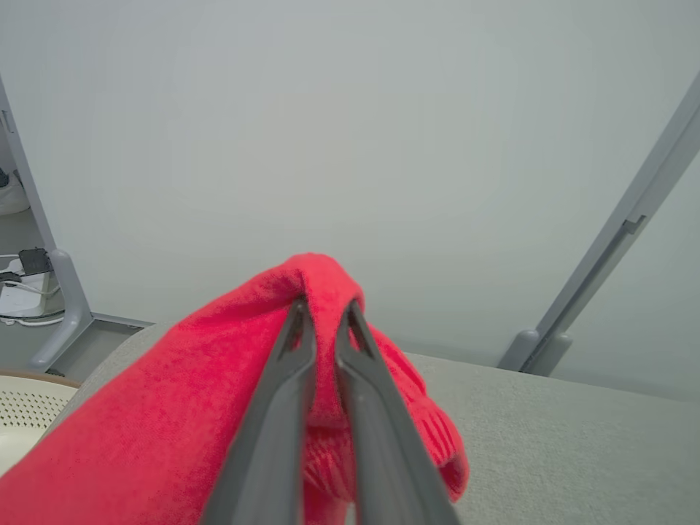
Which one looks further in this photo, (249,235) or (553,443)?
(249,235)

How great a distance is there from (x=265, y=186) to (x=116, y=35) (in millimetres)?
273

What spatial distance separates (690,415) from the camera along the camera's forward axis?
0.432 meters

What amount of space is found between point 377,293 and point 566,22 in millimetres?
474

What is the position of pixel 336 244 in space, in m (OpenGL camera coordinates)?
(-0.023, 0.029, -0.617)

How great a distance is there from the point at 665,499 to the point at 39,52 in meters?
0.869

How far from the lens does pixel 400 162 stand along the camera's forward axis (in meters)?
0.531

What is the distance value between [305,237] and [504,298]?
14.83 inches

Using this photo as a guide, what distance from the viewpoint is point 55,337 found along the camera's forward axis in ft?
2.261

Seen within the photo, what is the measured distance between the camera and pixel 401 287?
0.665 meters

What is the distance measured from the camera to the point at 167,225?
60.5 cm

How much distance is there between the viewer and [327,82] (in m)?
0.468

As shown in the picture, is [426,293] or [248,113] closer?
[248,113]

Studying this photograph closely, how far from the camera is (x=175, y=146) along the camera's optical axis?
521 millimetres

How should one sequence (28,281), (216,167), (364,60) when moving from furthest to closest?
(28,281), (216,167), (364,60)

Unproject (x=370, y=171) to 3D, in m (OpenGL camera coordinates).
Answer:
(0.030, 0.135, -0.540)

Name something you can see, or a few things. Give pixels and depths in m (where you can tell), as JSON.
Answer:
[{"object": "power strip", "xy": [23, 300], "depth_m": 0.803}, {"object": "red cloth", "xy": [179, 408]}]

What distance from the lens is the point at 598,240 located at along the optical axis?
595 mm
